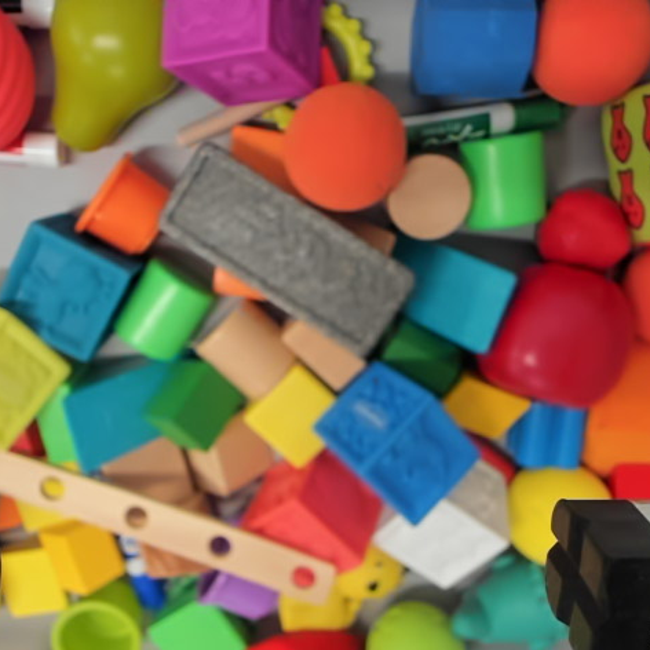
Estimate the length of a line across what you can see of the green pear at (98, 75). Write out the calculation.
Actual size ≈ 5.4 cm
Endpoints: (56, 76), (169, 74)
Size in pixels = √((169 − 56)² + (76 − 74)²) = 113 px
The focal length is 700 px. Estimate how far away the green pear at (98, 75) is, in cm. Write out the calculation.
Depth = focal length × actual size ÷ size in pixels = 700 × 5.4 ÷ 113 = 33.5 cm
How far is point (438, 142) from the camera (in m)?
0.379
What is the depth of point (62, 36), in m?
0.326
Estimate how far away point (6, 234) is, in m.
0.404
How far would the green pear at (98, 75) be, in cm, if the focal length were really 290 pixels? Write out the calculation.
Depth = focal length × actual size ÷ size in pixels = 290 × 5.4 ÷ 113 = 13.9 cm
